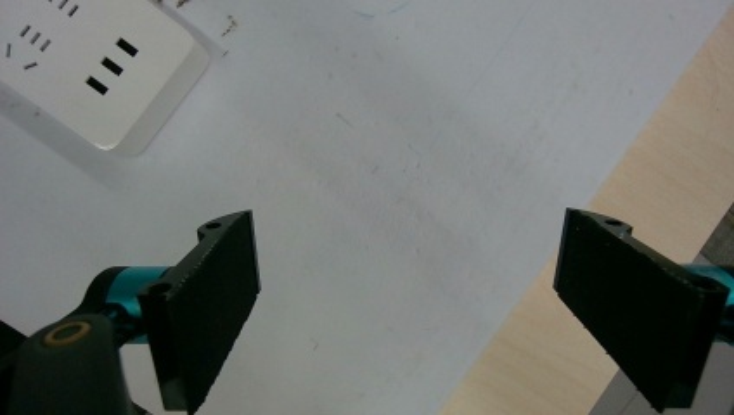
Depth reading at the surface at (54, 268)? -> Approximately 0.242 meters
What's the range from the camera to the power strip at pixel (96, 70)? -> Approximately 0.214 meters
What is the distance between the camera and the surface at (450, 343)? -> Approximately 0.271 meters
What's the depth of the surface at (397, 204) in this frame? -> Approximately 0.264 meters
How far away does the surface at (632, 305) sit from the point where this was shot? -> Approximately 0.077 meters
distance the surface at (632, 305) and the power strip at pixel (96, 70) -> Approximately 0.270 meters
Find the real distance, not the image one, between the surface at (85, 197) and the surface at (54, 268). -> Approximately 0.050 meters
